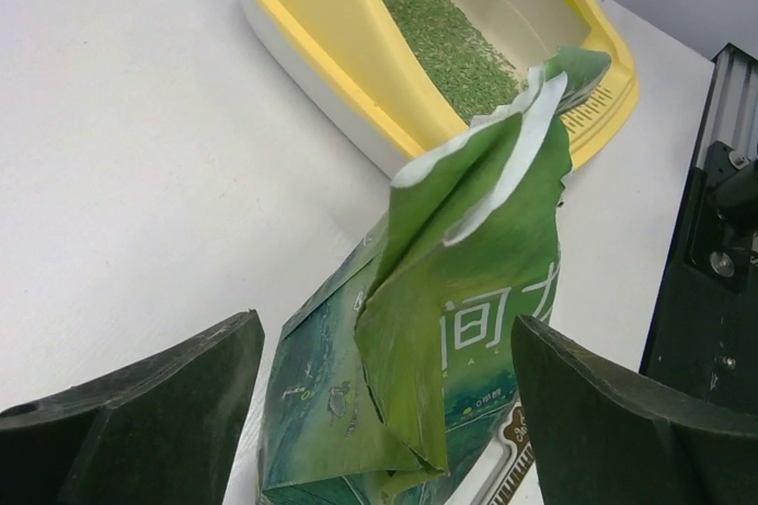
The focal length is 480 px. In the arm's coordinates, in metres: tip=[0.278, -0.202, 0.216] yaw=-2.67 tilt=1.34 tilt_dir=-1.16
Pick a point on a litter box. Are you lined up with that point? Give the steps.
Litter box: at (336, 43)
Spot straight below the gripper: (361, 358)
Error right in the picture ≈ -0.021 m
Error up in the picture ≈ 0.250 m
Picture right, in the arm's axes = (cos(yaw), sin(yaw)) = (cos(-2.67), sin(-2.67)) = (-0.891, -0.454)
Picture up, in the arm's axes = (-sin(yaw), cos(yaw)) = (0.454, -0.891)
Move = error right × picture right + error up × picture up = -0.021 × (-0.891, -0.454) + 0.250 × (0.454, -0.891) = (0.132, -0.213) m
New position = tip + move = (0.278, -0.202) + (0.132, -0.213) = (0.410, -0.415) m
Length of the move = √(0.132² + (-0.213)²) = 0.251 m
Lined up (within 0.02 m)? 0.251 ≥ 0.02, so no
